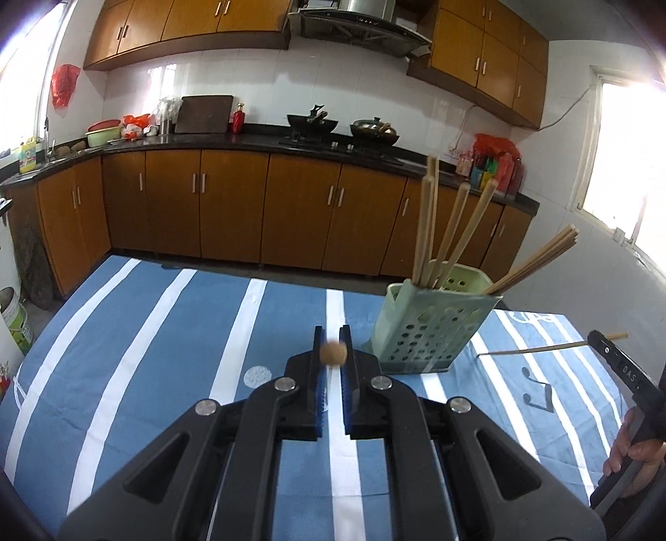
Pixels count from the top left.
Roughly how much farther back than the table at column 146, row 346 is pixel column 205, row 296?
(1) 7 centimeters
(2) 3 centimeters
(3) 11 centimeters
(4) 5 centimeters
Answer:
(3)
Roughly how much farther back than the wooden chopstick at column 333, row 354 is pixel column 353, row 325?
(1) 16 centimeters
(2) 27 centimeters
Answer:
(2)
Roughly how much farther back than the pale green perforated utensil holder at column 429, row 329 is pixel column 249, row 90?
(1) 168 centimeters
(2) 79 centimeters
(3) 115 centimeters
Answer:
(3)
Roughly how much farther back than pixel column 176, row 407 is pixel column 375, row 217?
(1) 125 centimeters
(2) 593 centimeters
(3) 272 centimeters
Answer:
(1)
Roughly how much farther back than pixel column 145, row 407 is pixel column 150, row 102?
(1) 181 centimeters
(2) 111 centimeters
Answer:
(2)
Now find how far the pale green perforated utensil holder at column 429, row 329 is from the table at column 146, row 346.
(1) 61 centimeters
(2) 36 centimeters
(3) 21 centimeters
Answer:
(2)
Please determine how far apart the wooden chopstick at column 333, row 354 and pixel column 375, row 217 are.
(1) 251 centimeters
(2) 446 centimeters
(3) 794 centimeters
(4) 141 centimeters
Answer:
(4)
